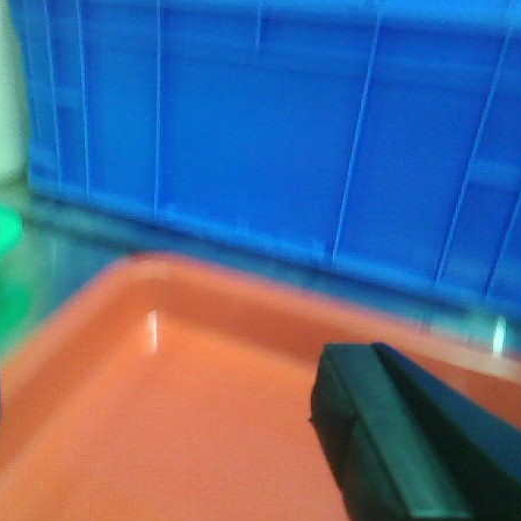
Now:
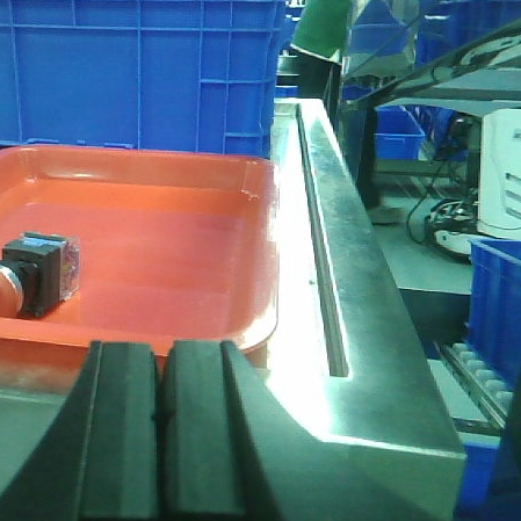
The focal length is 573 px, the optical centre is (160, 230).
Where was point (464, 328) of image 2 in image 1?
out of view
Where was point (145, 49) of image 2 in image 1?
[373, 107]
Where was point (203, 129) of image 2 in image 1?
[457, 255]
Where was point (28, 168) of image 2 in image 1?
[149, 300]
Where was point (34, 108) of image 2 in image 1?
[178, 168]
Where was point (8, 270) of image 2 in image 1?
out of view
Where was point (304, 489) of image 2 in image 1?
out of view
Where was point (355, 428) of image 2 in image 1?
out of view
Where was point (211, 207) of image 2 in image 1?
hidden
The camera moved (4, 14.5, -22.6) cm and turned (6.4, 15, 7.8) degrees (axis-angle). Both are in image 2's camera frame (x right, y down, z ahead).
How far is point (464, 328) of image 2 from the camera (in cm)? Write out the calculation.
Match in image 1: out of view, so can't triangulate
Depth ≈ 94.6 cm
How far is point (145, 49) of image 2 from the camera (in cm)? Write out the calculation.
Match in image 1: (373, 107)
Lens distortion: small
Without the rotation = (373, 107) rotated by (-6.4, -15, -7.8) degrees = (199, 162)
Parallax in y = 162 - 49 = 113 px
Pixels from centre = 162 - 230 = -68 px
Depth = (focal length · move down - pixels from centre · move ahead) / parallax = (573 · 14.5 - (-68) · (-22.6)) / 113 = (8308.5 - 1536.8) / 113 = 6771.7 / 113 = 59.9 cm
